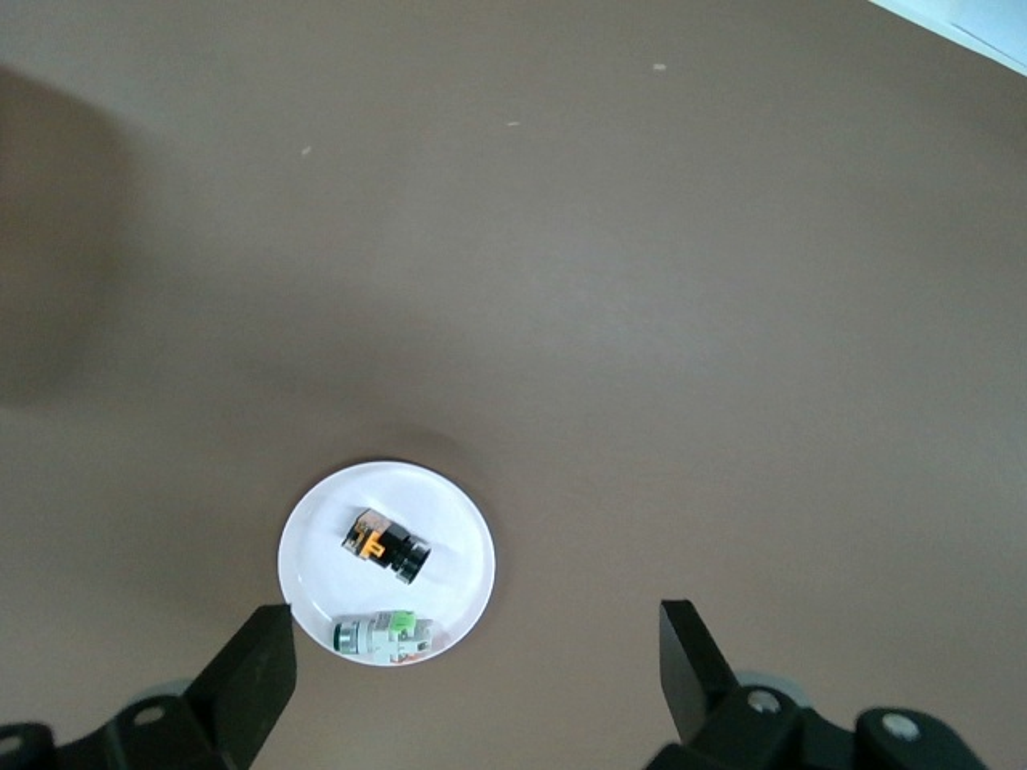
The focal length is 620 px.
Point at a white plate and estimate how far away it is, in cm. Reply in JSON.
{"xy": [329, 584], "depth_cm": 54.6}
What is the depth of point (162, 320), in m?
0.51
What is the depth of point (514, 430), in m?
0.54
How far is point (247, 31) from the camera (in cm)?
48.1
